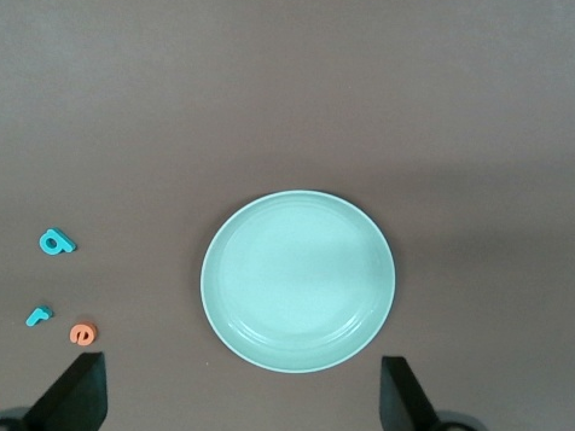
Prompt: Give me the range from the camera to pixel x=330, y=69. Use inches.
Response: About 17.8 inches from the camera.

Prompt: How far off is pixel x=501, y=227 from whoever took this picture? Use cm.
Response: Close to 49.7 centimeters.

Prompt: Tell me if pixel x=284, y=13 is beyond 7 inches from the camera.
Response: Yep

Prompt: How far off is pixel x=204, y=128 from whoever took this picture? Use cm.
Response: 46.1 centimeters or so.

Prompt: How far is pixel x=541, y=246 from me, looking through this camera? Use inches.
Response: The depth is 19.8 inches.

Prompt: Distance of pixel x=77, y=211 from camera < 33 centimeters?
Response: Nope

